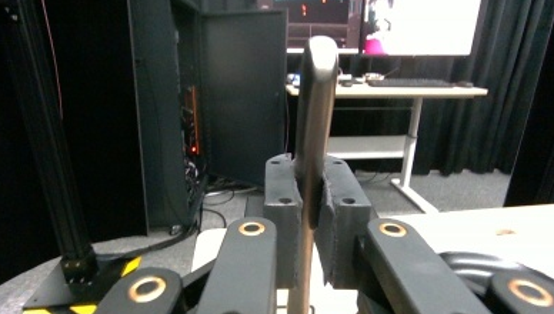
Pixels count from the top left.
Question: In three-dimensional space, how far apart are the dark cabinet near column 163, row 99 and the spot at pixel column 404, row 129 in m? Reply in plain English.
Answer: Taking depth into account, the dark cabinet near column 163, row 99 and the spot at pixel column 404, row 129 are 1.60 m apart.

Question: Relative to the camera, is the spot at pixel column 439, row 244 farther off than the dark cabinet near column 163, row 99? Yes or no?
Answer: no

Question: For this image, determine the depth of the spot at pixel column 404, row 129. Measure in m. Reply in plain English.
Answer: The camera sees the spot at pixel column 404, row 129 at a depth of 2.16 m.

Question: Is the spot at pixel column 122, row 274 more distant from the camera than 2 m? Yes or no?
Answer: no

